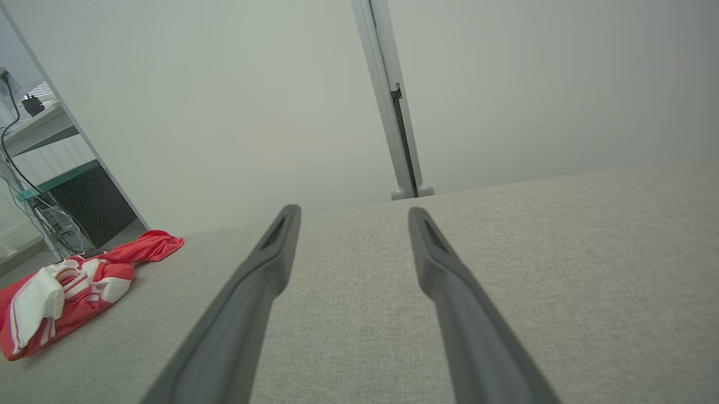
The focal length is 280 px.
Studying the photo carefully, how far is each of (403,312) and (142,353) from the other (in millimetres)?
279

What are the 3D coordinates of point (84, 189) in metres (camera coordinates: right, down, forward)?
(-1.757, -0.067, 1.709)

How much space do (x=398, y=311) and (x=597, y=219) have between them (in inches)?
8.83

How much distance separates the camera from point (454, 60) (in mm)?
550

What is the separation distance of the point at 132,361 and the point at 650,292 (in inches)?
18.54

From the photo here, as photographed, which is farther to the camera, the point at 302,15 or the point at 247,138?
the point at 247,138

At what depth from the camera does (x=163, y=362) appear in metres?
0.26

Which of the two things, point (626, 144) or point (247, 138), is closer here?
point (626, 144)

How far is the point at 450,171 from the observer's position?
26.35 inches

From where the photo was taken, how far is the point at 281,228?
0.305 ft

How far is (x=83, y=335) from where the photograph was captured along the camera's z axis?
1.127ft

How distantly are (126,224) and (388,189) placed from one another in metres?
2.14

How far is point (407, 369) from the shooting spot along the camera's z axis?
19.4 centimetres

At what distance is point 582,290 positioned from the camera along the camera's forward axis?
0.21m

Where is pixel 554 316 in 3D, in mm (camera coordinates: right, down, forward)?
(145, 86, 197)

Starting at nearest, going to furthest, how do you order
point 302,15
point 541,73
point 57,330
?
point 57,330
point 541,73
point 302,15

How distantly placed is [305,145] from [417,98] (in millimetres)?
302

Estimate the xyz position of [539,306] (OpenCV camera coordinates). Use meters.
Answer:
(0.140, 0.082, 0.207)

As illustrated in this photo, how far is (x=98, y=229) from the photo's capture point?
5.761ft

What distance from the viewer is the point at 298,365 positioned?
220mm

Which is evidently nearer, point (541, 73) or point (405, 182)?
point (541, 73)

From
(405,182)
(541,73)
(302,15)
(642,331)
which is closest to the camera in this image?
(642,331)

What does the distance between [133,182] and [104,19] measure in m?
0.50
